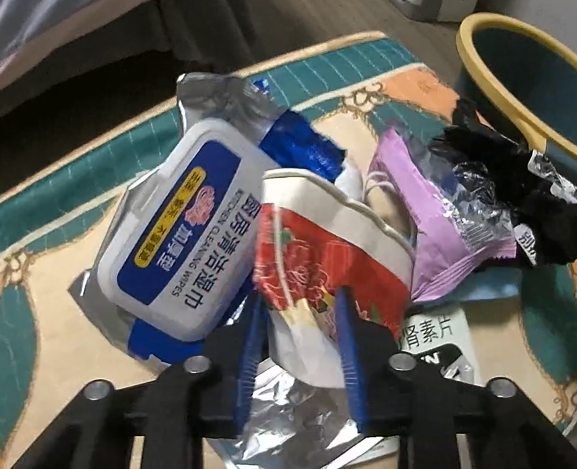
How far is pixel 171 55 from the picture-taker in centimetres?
42.9

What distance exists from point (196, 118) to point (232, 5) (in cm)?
41.7

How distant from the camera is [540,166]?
13.5cm

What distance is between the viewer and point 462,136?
169 mm

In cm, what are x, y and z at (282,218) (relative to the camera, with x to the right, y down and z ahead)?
(-0.2, -0.6, 12.0)

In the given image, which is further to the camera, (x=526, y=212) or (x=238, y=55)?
(x=238, y=55)

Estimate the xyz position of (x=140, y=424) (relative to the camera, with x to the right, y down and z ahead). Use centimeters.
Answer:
(-3.5, 4.5, 6.5)

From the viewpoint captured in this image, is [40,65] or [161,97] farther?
[161,97]

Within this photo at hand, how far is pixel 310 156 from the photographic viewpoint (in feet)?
0.51

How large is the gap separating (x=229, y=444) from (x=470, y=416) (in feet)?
0.40

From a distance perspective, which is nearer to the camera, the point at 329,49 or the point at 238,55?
the point at 329,49

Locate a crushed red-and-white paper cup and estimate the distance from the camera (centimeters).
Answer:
[328,259], 12.6 centimeters

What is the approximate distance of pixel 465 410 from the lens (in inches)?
2.49

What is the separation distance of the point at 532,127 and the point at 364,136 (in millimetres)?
154

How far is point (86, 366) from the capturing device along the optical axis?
17.6 centimetres

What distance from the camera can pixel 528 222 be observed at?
142 mm

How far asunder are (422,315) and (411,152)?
0.09 metres

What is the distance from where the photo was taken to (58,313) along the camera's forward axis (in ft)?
0.62
